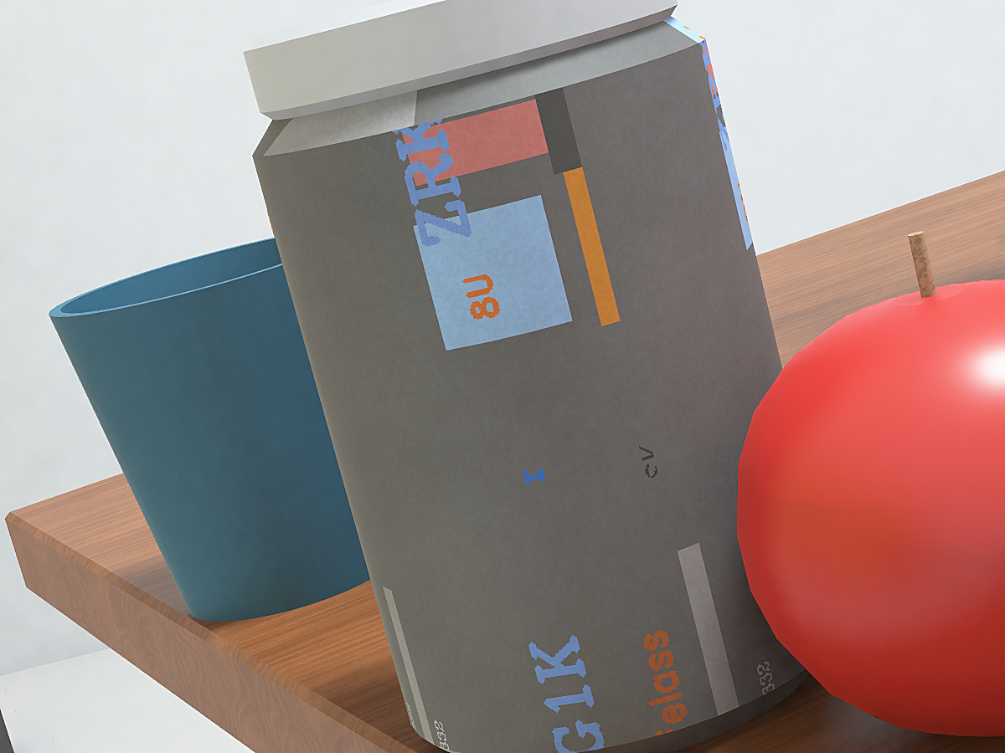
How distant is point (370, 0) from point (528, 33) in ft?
7.849

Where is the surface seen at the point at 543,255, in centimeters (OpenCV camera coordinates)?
(0.7, -2.0, 32.9)

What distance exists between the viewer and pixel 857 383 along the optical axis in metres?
0.305

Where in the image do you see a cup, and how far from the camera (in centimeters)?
(219, 430), 48.2 centimeters

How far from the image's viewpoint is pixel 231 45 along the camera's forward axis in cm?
267.9

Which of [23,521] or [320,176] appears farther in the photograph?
[23,521]

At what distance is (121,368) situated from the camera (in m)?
0.482

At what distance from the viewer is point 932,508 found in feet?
0.957

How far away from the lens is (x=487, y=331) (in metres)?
0.332

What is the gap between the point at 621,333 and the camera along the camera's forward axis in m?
0.334

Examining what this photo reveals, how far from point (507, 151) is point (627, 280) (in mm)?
30

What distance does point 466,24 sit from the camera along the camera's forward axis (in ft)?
1.065

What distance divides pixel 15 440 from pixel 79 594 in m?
2.215

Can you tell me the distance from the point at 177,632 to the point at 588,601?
0.684ft

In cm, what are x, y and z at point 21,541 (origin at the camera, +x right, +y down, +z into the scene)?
(-16.5, 5.7, 69.2)

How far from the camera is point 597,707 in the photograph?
13.55 inches

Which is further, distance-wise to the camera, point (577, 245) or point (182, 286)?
point (182, 286)

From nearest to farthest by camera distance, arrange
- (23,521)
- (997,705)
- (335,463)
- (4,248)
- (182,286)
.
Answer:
1. (997,705)
2. (335,463)
3. (182,286)
4. (23,521)
5. (4,248)
